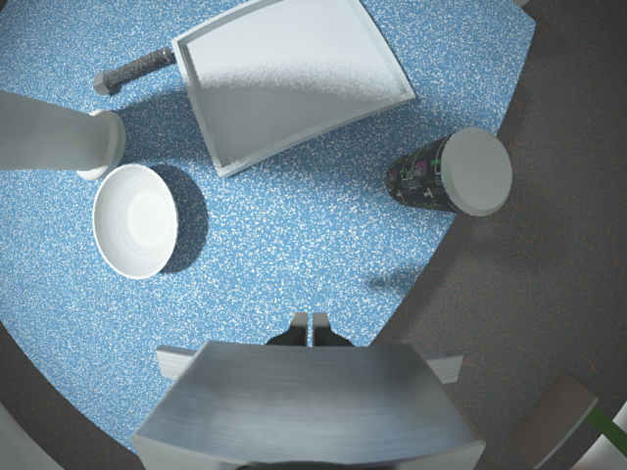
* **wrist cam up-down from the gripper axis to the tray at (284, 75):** up 8.1 inches
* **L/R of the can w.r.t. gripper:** right
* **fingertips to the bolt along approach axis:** 4.1 inches
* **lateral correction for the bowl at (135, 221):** left
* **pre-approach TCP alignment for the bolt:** left 9.6 inches; up 9.2 inches
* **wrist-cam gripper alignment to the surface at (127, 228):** left 8.5 inches; up 1.8 inches
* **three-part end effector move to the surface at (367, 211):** right 2.2 inches; up 2.5 inches; forward 5.1 inches
